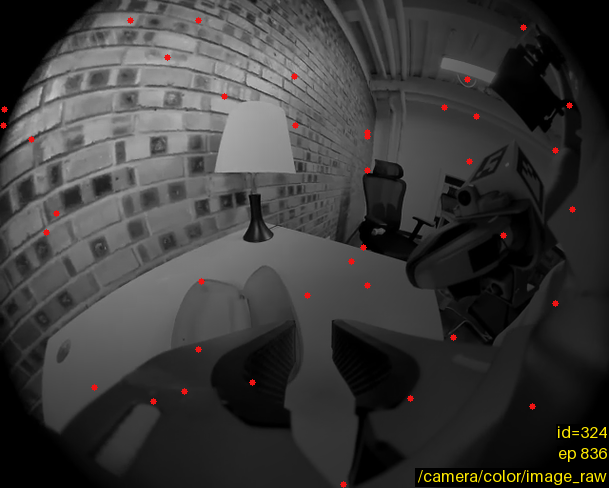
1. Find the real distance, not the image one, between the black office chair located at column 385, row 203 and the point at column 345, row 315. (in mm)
1357 millimeters
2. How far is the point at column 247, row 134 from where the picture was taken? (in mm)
256 millimeters
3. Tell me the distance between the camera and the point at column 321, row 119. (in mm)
699 millimeters
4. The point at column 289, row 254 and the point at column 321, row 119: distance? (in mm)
866 millimeters
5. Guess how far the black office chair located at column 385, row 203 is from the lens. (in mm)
1255 millimeters
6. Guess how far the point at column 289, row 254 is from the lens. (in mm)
367 millimeters
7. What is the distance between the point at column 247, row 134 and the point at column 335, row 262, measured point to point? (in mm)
359 millimeters
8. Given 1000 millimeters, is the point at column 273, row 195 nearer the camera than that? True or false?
true
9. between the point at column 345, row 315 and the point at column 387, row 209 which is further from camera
the point at column 387, row 209
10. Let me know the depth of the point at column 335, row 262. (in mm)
344 millimeters
